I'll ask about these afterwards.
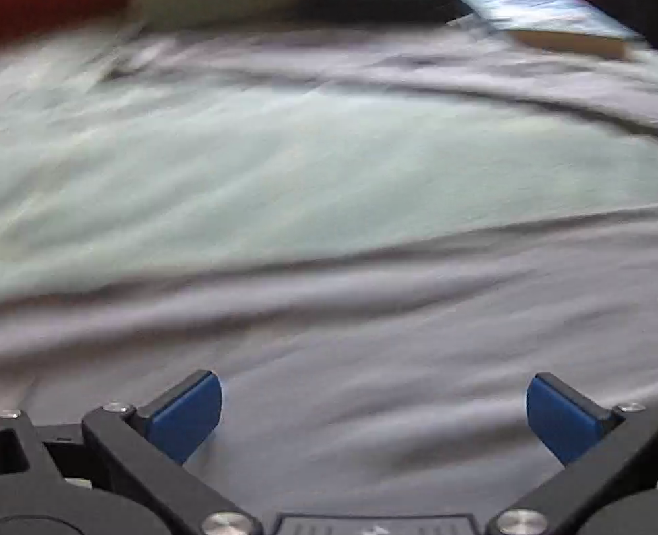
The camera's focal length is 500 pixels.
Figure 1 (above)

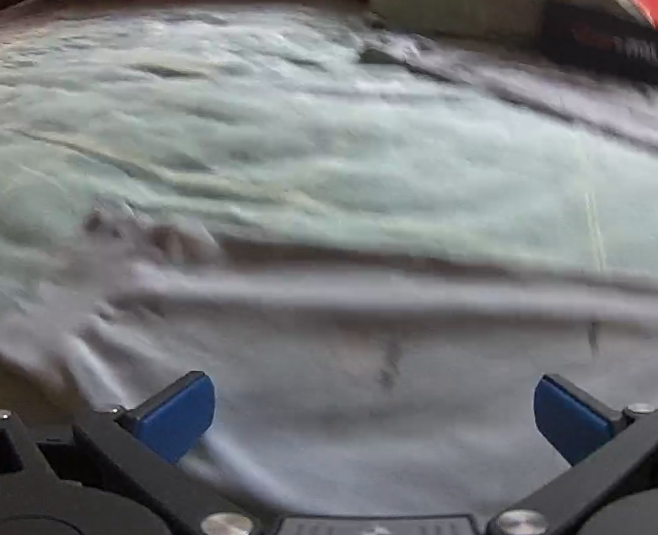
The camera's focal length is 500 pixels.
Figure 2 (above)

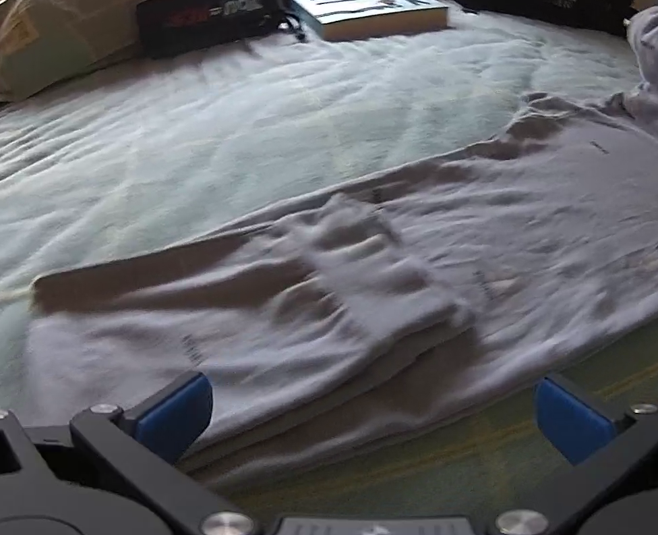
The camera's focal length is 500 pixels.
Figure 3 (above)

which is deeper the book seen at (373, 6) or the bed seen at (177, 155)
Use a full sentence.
Of the book seen at (373, 6) and the bed seen at (177, 155), the more remote from the camera is the book.
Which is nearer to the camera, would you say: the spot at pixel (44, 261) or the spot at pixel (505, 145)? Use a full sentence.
Of the two, the spot at pixel (44, 261) and the spot at pixel (505, 145), the one nearest the camera is the spot at pixel (44, 261).
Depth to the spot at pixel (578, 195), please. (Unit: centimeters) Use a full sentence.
The spot at pixel (578, 195) is at a depth of 29.4 cm.
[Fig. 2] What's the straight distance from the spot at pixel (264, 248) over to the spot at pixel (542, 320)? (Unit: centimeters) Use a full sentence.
The distance of the spot at pixel (264, 248) from the spot at pixel (542, 320) is about 12.6 cm.
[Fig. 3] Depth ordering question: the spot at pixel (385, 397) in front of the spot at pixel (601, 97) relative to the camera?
Yes.
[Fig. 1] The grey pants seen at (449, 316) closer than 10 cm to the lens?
No.
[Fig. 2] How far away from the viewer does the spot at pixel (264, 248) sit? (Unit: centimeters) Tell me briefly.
The depth of the spot at pixel (264, 248) is 22.6 cm.
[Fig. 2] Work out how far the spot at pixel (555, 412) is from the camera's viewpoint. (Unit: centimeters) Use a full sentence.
The distance between the lens and the spot at pixel (555, 412) is 11.7 cm.
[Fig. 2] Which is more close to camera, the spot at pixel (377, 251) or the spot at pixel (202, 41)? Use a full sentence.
When the spot at pixel (377, 251) and the spot at pixel (202, 41) are compared by distance to the camera, the closer is the spot at pixel (377, 251).
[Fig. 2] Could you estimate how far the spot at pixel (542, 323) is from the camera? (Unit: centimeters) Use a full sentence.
The camera sees the spot at pixel (542, 323) at a depth of 19.9 cm.
